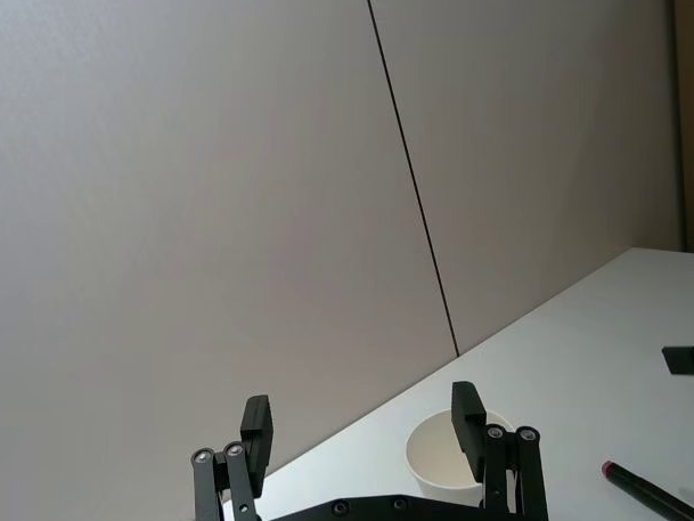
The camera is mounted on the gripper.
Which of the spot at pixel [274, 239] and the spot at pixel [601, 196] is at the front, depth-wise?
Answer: The spot at pixel [274, 239].
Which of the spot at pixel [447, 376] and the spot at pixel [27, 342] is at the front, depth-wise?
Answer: The spot at pixel [27, 342].
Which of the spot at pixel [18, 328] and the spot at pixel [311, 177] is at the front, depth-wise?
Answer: The spot at pixel [18, 328].
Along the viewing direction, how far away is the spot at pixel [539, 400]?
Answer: 52.3 cm.
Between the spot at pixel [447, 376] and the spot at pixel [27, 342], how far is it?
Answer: 47.6 cm.
